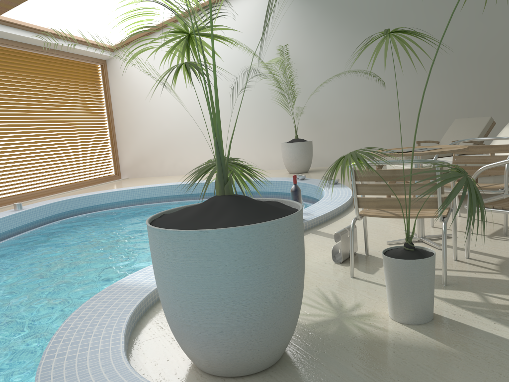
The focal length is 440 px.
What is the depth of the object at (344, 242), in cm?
319.4
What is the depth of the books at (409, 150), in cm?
332.0
